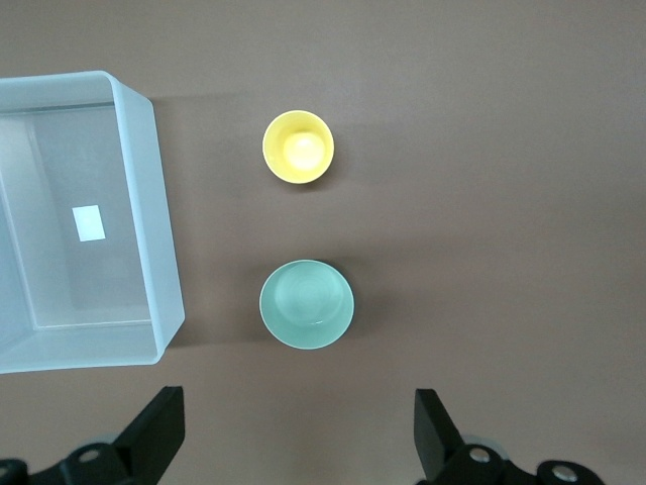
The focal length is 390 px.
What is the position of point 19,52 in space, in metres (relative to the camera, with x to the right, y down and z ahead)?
(-0.378, -0.240, 0.480)

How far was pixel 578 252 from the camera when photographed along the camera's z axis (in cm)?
52.0

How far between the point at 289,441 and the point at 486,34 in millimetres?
614

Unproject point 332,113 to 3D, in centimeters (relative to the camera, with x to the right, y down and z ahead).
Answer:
(0.8, -16.7, 49.0)

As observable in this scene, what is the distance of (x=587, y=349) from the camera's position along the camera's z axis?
1.800 ft

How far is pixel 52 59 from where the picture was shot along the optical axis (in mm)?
481

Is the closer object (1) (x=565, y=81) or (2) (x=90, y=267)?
(1) (x=565, y=81)

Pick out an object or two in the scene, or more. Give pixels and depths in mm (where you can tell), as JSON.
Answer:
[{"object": "clear plastic bin", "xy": [151, 202]}, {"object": "pale green bowl", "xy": [307, 303], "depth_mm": 543}, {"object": "yellow cup", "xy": [298, 148], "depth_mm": 493}]

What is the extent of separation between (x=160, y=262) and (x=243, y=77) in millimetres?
249

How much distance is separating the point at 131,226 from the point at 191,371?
0.222m

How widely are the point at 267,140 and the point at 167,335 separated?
0.263 meters

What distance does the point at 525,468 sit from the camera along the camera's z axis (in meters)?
0.591

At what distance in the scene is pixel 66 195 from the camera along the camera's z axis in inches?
20.25

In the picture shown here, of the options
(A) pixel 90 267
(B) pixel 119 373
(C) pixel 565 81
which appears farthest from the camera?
(B) pixel 119 373

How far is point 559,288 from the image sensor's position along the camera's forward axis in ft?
1.741

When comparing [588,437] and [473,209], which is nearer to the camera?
[473,209]

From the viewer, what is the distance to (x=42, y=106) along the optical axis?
483 millimetres

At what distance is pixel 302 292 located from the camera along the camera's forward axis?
0.539 metres
